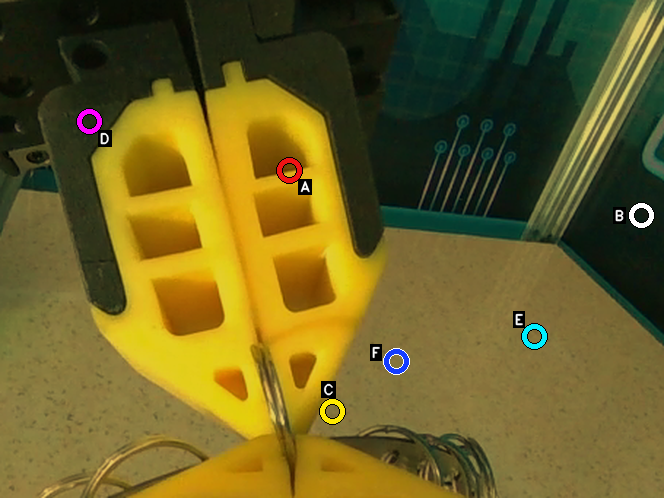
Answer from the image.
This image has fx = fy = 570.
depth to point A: 4.2 in
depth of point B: 29.9 in
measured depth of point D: 3.6 in
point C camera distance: 17.4 in
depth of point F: 20.2 in
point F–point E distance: 7.2 in
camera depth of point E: 24.1 in
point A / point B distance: 30.2 in
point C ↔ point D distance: 15.0 in
